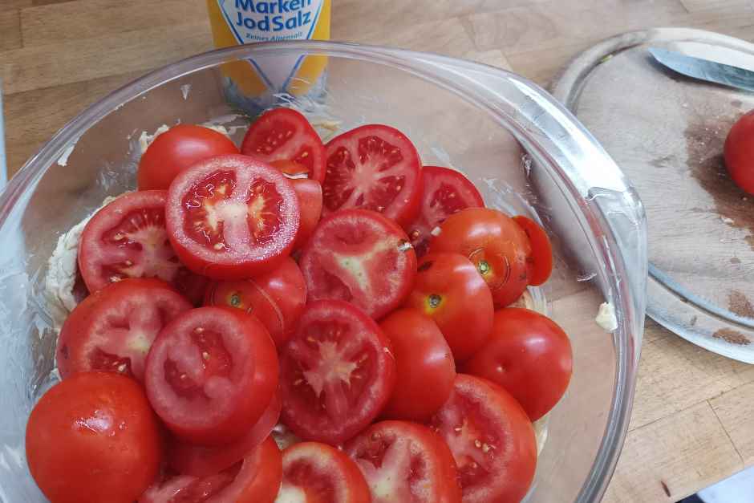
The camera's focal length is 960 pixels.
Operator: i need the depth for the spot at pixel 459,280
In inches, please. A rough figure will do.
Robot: 18
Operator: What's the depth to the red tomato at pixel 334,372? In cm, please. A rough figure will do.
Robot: 44
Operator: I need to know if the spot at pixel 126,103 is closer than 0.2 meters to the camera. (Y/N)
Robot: N
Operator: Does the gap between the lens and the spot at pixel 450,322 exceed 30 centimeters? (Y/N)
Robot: Y
